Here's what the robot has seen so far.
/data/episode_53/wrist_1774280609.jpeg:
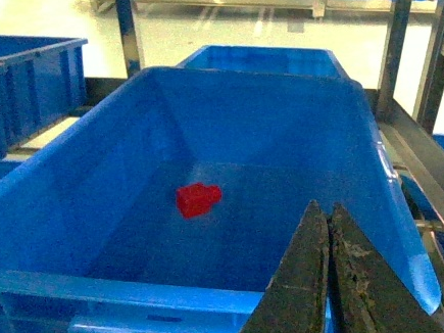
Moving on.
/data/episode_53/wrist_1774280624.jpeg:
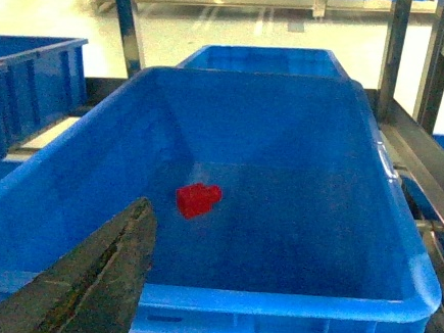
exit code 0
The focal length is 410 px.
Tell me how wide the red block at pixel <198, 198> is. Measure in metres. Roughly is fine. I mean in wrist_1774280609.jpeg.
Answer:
Around 0.04 meters across.
